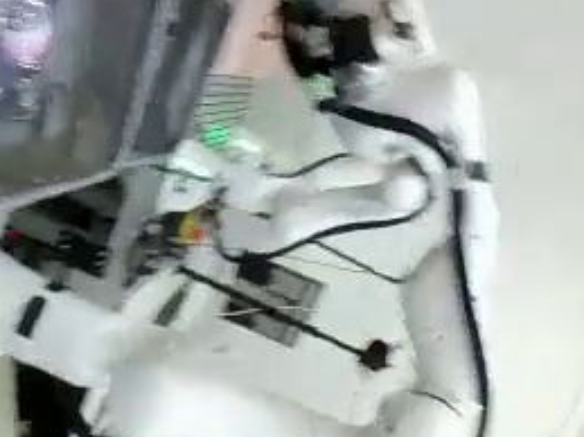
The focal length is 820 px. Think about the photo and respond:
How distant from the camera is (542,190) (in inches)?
148.27

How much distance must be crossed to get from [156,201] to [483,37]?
2200 mm

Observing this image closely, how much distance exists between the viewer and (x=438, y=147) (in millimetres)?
982

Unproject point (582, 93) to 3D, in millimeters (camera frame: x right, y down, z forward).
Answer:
(1379, -595, 3672)

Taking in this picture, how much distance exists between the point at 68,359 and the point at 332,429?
0.345 m

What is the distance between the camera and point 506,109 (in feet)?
12.320

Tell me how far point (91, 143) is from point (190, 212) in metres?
1.743

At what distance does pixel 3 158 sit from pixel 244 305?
242.8 cm

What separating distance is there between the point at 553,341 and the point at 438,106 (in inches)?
122.41

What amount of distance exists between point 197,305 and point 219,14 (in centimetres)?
215.5

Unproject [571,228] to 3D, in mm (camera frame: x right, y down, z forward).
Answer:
(1335, 27, 3748)

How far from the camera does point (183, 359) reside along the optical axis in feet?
3.315

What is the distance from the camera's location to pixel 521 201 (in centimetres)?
378.7

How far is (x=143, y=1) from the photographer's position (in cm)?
71.8

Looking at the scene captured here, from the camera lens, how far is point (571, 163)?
146.61 inches

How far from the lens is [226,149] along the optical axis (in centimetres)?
268.1

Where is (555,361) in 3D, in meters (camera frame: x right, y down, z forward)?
(1.300, 0.659, 3.809)

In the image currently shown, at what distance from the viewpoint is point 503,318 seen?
12.653ft
